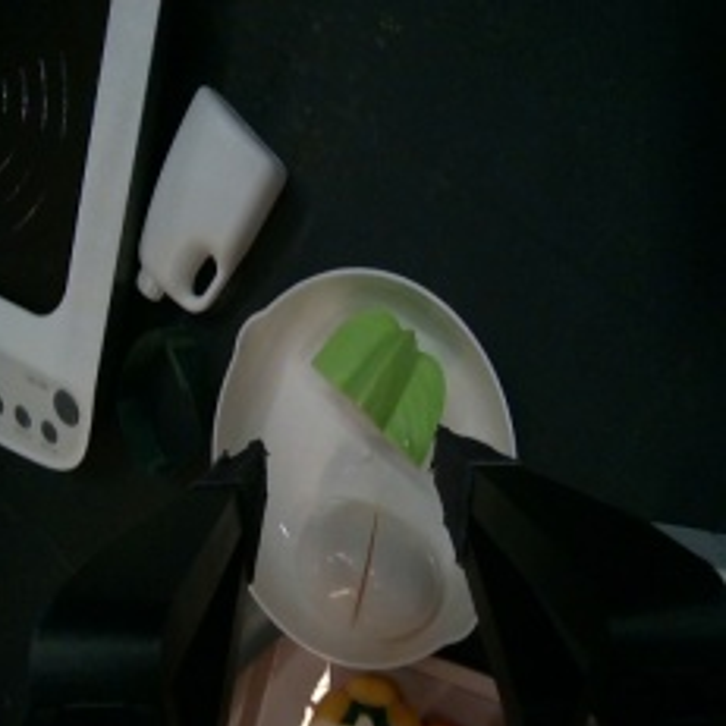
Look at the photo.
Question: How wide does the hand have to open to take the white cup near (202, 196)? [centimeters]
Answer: around 4.3 cm

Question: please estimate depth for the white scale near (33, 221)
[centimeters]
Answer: around 20.8 cm

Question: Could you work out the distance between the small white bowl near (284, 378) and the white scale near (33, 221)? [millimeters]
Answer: around 118 mm

